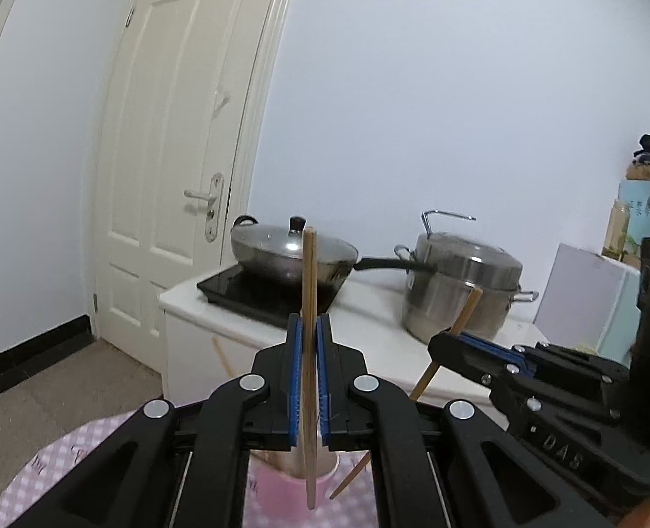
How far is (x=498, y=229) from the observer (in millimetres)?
868

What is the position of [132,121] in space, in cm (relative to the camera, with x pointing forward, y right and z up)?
(105.9, -84.2, 62.0)

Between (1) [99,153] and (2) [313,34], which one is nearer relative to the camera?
(2) [313,34]

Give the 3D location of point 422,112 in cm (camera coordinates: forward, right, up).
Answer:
(83.6, 30.6, 46.1)

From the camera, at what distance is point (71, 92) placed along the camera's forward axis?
0.90 m

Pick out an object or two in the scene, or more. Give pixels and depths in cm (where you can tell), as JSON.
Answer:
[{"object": "tall steel steamer pot", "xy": [462, 282], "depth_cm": 58.9}, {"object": "pink cylindrical cup", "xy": [289, 485], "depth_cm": 24.5}, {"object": "lidded steel wok", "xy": [292, 252], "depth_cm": 64.3}, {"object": "white counter", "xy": [371, 322], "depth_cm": 72.1}, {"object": "thin wooden chopstick", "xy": [309, 363]}]

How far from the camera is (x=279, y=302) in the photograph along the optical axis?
2.101ft

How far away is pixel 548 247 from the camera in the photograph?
0.84m

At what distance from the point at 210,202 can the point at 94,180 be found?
76.0 centimetres

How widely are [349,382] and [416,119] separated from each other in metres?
0.94

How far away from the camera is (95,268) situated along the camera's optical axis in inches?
51.10

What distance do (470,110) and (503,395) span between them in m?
0.95

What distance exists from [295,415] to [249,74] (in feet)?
3.66

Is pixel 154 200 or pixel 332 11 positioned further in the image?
pixel 154 200

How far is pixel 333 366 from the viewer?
8.9 cm

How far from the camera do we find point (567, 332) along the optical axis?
706 mm

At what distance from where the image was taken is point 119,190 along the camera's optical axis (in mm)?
1150

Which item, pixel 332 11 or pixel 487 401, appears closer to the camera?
pixel 487 401
